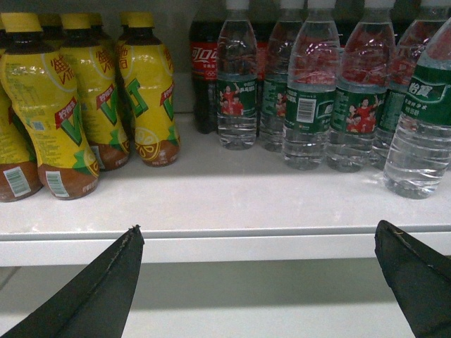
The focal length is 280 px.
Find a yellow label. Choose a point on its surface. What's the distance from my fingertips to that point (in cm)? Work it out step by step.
Where the fingertips would meet: pixel (255, 240), depth ≈ 10.0 cm
Yellow label: pixel (91, 63), depth ≈ 33.5 cm
Forward = object depth − fingertip depth = 33.5 − 10.0 = 23.5 cm
Right of the fingertips ≈ -17.3 cm
Down from the fingertips ≈ -15.7 cm
Distance = √(forward² + right² + down²) = √(23.5² + (-17.3)² + (-15.7)²) = 33.1 cm
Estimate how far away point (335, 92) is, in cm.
36.9
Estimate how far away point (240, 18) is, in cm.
39.0
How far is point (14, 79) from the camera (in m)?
0.272
